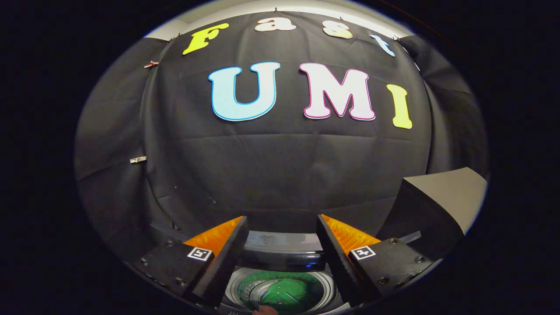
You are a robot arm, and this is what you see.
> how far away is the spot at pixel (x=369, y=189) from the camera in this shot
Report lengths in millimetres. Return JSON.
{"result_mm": 642}
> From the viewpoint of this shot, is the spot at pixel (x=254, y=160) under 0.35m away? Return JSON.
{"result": false}
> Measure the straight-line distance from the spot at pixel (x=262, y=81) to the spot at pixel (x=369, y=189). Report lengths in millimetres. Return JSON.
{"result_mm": 780}
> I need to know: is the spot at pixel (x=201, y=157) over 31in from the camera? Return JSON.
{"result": false}
